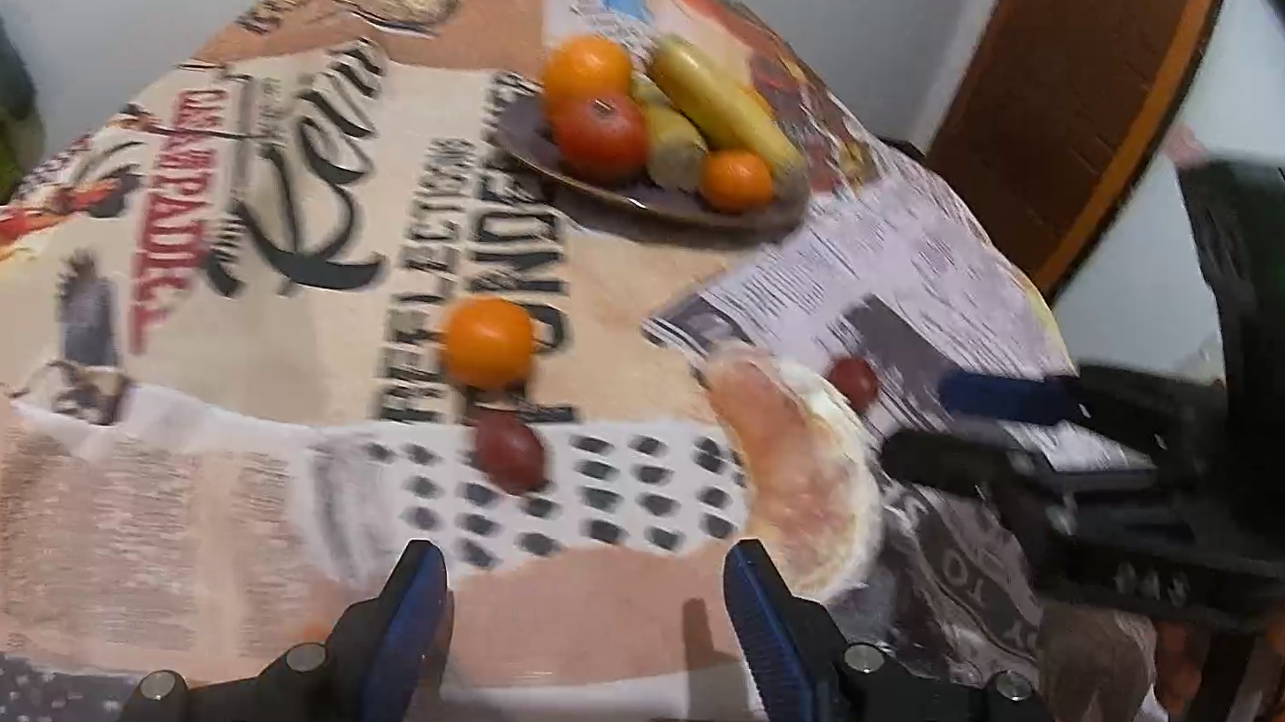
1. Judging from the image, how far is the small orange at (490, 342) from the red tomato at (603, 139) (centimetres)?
13.8 cm
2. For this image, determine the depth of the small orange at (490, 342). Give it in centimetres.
17.4 cm
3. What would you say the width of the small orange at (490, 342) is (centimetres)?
3.1 cm
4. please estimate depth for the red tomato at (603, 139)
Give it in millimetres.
245 mm
